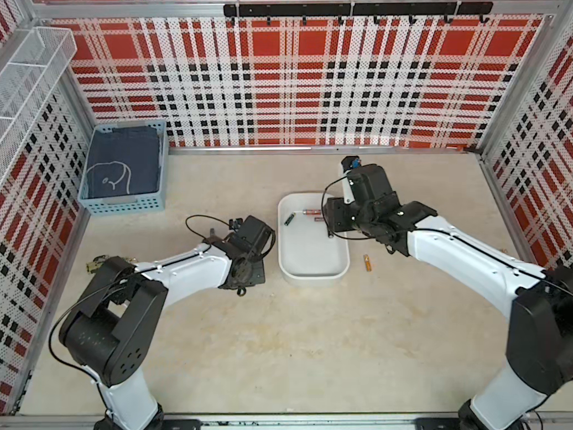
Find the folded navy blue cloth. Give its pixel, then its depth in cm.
(123, 161), 109.8 cm
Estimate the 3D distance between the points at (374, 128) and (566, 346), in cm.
87.3
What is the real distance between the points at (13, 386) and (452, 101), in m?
1.286
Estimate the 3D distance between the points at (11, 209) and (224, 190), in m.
0.508
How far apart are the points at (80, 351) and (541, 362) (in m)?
0.529
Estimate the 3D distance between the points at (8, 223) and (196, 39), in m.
0.591
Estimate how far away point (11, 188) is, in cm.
86.5
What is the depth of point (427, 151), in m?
1.279
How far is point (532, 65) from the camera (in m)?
1.014
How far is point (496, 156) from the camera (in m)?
1.237
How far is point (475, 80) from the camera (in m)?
1.099
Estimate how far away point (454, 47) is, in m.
1.026
